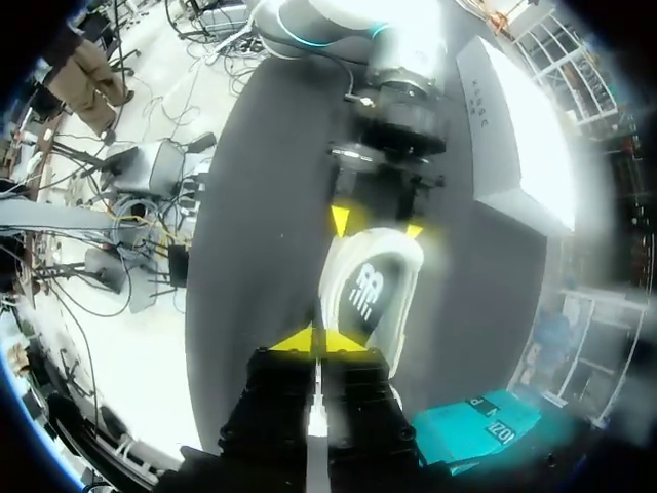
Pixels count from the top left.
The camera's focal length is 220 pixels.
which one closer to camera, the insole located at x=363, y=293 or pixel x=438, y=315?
The insole located at x=363, y=293.

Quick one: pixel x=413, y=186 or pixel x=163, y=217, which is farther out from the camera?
Pixel x=163, y=217.

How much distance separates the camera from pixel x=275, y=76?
25.6 cm.

